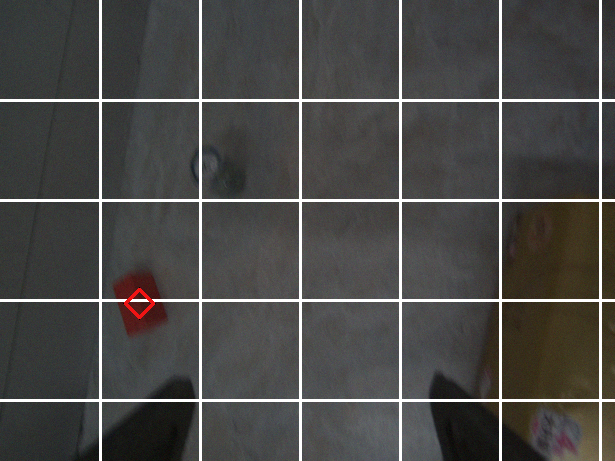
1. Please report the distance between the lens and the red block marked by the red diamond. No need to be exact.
~11in
